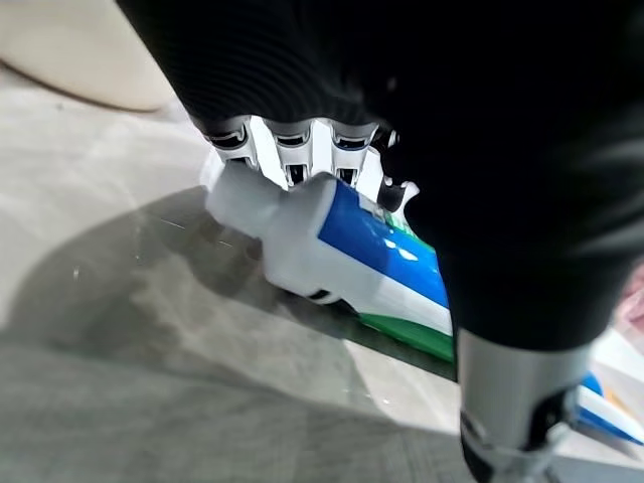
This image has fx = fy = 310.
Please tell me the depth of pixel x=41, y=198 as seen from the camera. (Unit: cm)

About 11 cm.

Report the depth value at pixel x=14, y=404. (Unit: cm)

About 8 cm.

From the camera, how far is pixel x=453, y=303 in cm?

About 7 cm.

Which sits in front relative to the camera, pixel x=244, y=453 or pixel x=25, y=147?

Pixel x=244, y=453.

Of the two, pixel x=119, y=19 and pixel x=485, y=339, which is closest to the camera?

Pixel x=485, y=339.

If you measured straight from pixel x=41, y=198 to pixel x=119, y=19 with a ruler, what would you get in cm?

About 11 cm.

